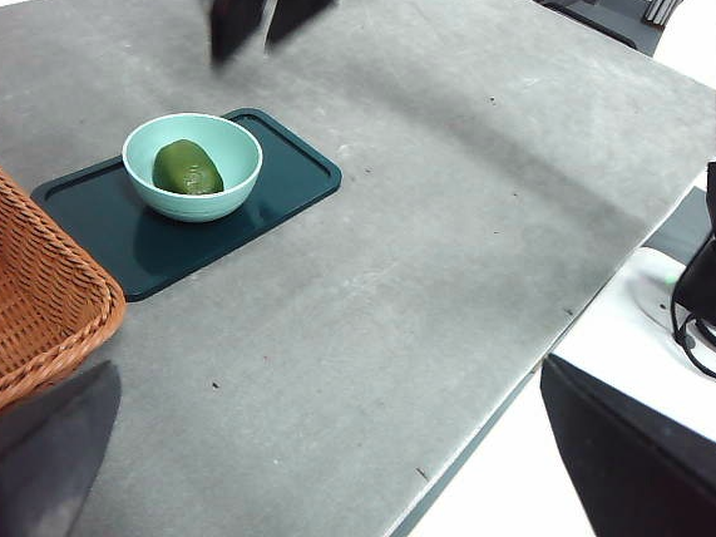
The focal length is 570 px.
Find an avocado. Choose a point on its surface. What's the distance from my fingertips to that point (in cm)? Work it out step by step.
Where the fingertips would meet: at (337, 373), depth: about 12.3 cm
Avocado: at (187, 168), depth: about 51.4 cm
Ahead = object depth - fingertip depth = 51.4 - 12.3 = 39.1 cm
Right of the fingertips: about -13.2 cm
Down from the fingertips: about -9.1 cm
Total distance = sqrt(ahead^2 + right^2 + down^2) = sqrt(39.1^2 + (-13.2)^2 + (-9.1)^2) = 42.3 cm
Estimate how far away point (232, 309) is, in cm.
47.2
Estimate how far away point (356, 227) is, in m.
0.56
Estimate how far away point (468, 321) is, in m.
0.50
